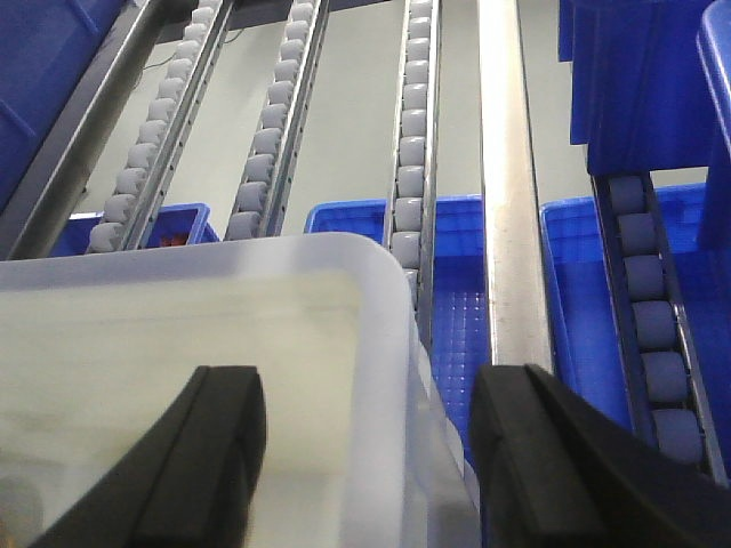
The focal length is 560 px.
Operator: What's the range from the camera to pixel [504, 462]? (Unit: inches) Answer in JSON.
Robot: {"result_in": 3.4}
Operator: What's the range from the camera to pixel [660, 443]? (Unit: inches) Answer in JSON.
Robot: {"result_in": 13.4}
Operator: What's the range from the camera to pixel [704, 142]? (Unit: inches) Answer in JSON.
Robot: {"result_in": 16.6}
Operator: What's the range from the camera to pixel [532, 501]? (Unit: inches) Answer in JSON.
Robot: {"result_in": 3.0}
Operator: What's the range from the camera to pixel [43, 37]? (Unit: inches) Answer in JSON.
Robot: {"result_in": 25.0}
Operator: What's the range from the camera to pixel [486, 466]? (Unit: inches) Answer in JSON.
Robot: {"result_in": 3.9}
